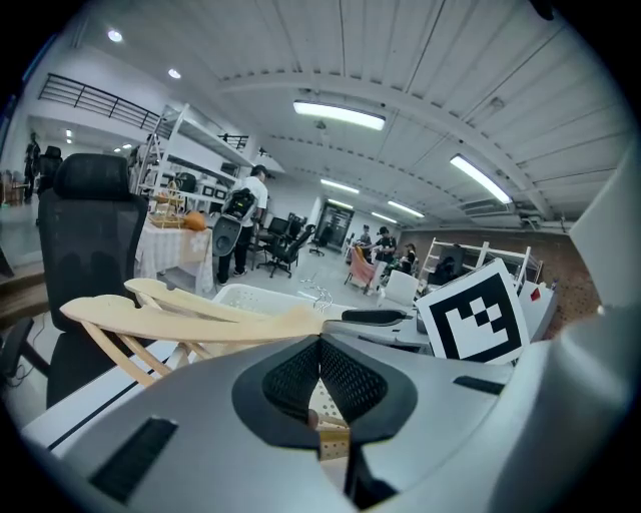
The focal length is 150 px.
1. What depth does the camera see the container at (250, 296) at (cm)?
26.4cm
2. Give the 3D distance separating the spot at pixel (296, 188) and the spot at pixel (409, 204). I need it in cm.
383.5cm
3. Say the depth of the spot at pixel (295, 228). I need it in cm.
421.1cm
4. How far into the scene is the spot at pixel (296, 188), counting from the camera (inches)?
190.9in
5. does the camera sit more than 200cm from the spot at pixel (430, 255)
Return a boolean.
true
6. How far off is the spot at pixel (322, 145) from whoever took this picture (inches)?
118.5in
